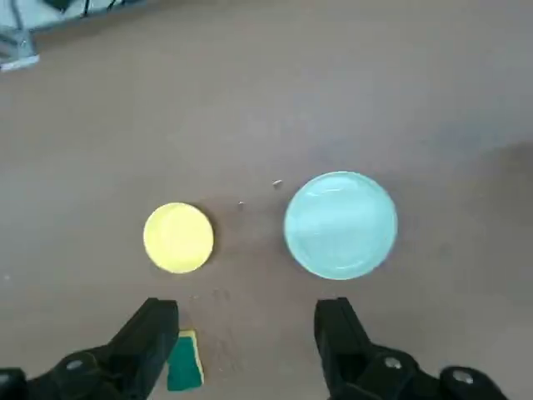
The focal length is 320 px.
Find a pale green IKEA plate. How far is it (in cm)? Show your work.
Location: (341, 220)
Edges: (284, 225), (396, 225)
Apparent span = 396 − 284 = 112 px
Actual span ≈ 18.5 cm
Depth = focal length × actual span ÷ apparent span = 320 × 18.5 ÷ 112 = 52.9 cm
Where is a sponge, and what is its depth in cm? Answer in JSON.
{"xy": [186, 371], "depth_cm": 58.1}
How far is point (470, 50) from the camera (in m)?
0.496
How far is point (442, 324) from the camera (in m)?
0.561
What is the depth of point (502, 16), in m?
0.485
